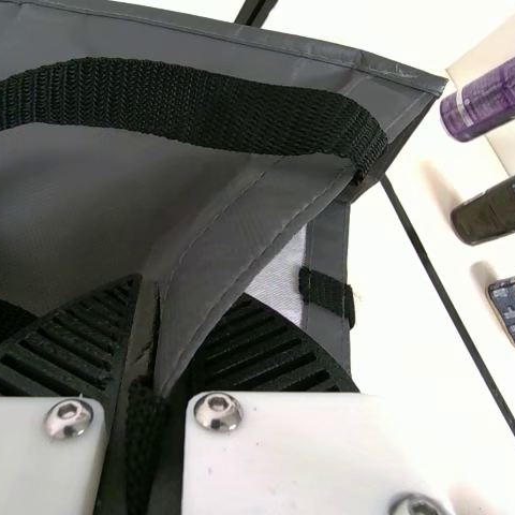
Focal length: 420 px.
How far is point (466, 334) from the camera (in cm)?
52.3
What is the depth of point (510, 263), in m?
0.617
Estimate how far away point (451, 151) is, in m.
0.661
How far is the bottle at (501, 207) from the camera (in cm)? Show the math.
Real size ≈ 6.4 cm
Edge pixels: (492, 188), (513, 232)
Apparent size = √((513 − 492)² + (232 − 188)²) = 49 px
Depth = focal length × real size ÷ apparent size = 420 × 6.4 ÷ 49 = 54.9 cm
